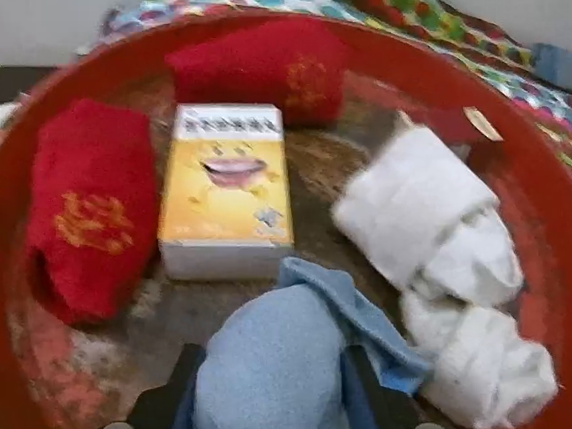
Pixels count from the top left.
Question: If you counted objects on each side of the photo's vertical midline, which side's count, right or left, would include the white towel @ (406, 202)?
Answer: Right

Question: If the camera rolled a half turn around its lens axis, which side of the image would the round red tray @ (34, 382) be on, left or right?
Answer: Right

